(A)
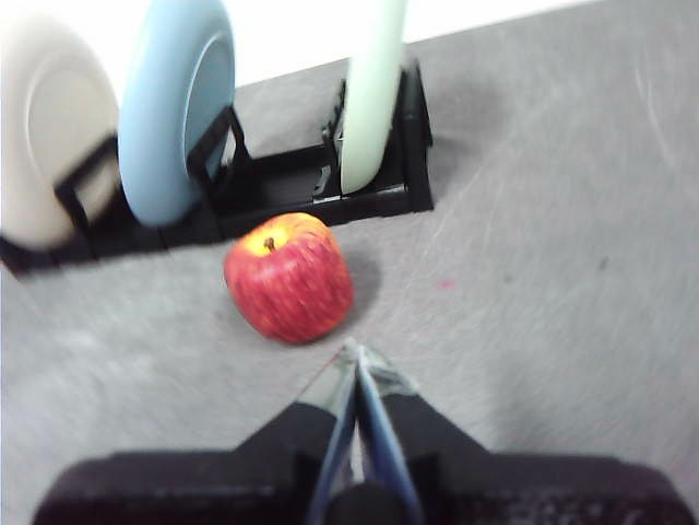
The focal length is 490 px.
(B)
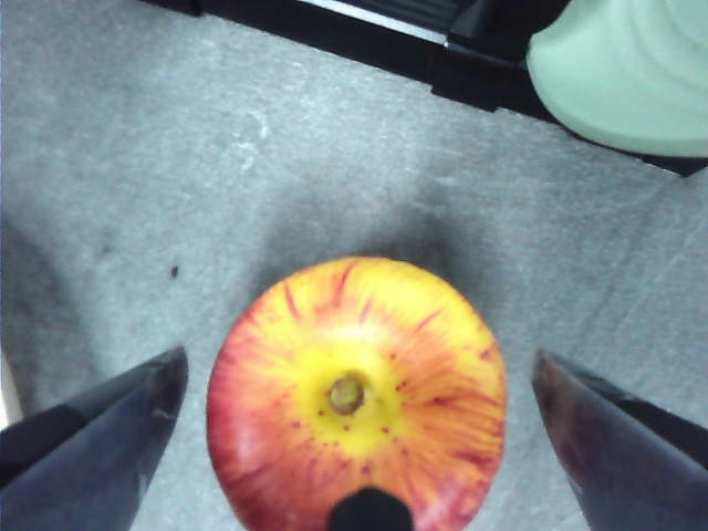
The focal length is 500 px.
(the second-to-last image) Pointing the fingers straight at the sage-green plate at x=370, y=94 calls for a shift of 1 cm to the right and 6 cm up.
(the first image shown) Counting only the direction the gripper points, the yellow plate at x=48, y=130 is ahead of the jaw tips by 30 cm.
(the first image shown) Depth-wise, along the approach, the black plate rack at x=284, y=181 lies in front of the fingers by 35 cm.
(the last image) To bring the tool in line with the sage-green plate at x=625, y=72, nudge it right.
